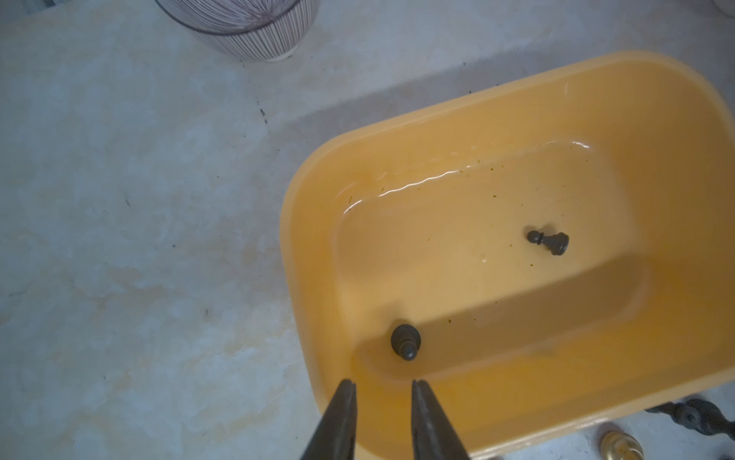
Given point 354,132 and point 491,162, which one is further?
point 491,162

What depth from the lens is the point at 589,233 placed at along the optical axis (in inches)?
7.38

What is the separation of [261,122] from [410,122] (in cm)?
13.5

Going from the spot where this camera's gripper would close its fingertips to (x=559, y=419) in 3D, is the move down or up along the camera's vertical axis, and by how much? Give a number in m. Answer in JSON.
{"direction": "down", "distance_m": 0.030}

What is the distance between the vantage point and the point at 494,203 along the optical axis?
191 millimetres

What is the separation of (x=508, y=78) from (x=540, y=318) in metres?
0.17

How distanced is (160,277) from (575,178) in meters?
0.32

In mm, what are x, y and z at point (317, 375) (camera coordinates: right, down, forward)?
(-28, 61, 125)

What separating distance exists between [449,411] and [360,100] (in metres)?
0.21

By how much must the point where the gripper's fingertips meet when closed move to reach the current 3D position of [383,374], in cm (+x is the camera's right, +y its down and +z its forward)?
(0.6, 3.7, 8.6)

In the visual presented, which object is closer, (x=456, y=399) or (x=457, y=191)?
(x=456, y=399)

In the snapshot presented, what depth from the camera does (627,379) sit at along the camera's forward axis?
0.446 feet

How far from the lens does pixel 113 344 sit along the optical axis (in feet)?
0.63

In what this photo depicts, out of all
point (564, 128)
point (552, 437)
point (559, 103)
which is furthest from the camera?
point (564, 128)

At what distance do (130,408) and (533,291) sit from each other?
0.30m

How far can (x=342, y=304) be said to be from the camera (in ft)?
0.61

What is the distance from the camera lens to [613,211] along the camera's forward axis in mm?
189

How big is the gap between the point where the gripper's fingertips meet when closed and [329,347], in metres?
0.06

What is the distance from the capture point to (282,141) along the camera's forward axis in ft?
0.67

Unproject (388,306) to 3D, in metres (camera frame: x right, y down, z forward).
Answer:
(0.010, 0.044, 0.185)

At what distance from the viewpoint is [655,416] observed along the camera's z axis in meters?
0.18

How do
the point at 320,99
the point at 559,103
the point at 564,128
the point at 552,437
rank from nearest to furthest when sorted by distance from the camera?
1. the point at 552,437
2. the point at 559,103
3. the point at 564,128
4. the point at 320,99

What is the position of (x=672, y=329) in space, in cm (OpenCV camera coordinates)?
(18.0, 5.0, 15.5)

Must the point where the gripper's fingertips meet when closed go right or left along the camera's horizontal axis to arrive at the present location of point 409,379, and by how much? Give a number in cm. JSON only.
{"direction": "right", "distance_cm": 2.4}

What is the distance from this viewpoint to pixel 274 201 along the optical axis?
19.9 cm

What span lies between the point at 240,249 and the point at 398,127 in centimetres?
14.5

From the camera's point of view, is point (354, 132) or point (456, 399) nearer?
point (354, 132)
